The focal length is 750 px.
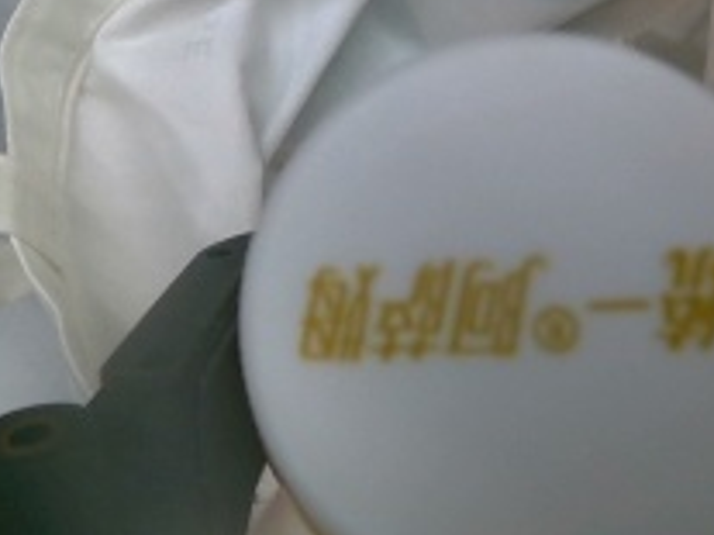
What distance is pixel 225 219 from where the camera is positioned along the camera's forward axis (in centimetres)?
23.0

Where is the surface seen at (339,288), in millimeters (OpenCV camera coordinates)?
(-1, 2, 70)

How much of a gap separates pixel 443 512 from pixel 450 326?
0.63 inches

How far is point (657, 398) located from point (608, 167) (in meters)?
0.021

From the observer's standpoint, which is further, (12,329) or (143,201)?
(12,329)

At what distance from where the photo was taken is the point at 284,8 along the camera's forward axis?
237 millimetres

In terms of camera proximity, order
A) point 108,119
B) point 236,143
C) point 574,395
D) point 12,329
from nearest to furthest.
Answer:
point 574,395 < point 236,143 < point 108,119 < point 12,329

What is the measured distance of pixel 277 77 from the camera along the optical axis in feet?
0.778

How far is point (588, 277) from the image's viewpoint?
66 millimetres

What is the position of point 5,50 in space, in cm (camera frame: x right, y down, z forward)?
(-10.2, -6.4, 22.8)

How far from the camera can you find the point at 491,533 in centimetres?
6.4

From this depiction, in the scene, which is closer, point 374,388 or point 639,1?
point 374,388

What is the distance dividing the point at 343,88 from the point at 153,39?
63mm

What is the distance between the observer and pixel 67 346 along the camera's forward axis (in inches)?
7.66

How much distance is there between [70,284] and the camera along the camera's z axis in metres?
0.225

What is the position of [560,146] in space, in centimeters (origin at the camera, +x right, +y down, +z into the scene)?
(1.9, -1.1, 6.8)

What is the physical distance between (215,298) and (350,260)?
23 mm

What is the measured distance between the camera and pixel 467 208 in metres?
0.068

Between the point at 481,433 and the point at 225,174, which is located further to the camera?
the point at 225,174

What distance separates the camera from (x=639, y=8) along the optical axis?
269 millimetres

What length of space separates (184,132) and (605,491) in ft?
0.648

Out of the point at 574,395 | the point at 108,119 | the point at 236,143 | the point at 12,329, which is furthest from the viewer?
the point at 12,329
